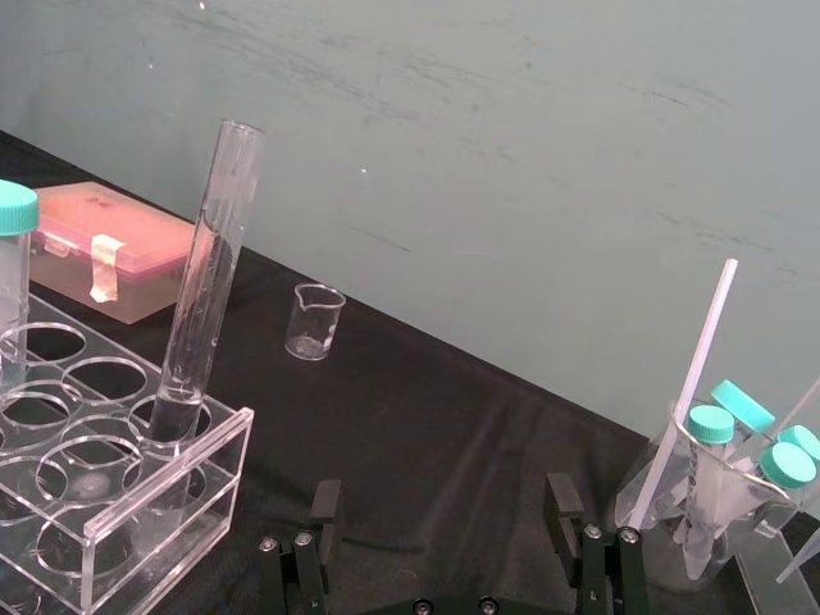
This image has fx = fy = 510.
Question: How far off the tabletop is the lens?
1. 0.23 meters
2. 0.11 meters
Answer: 1

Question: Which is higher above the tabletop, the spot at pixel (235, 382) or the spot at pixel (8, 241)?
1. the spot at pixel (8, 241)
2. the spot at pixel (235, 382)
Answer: 1

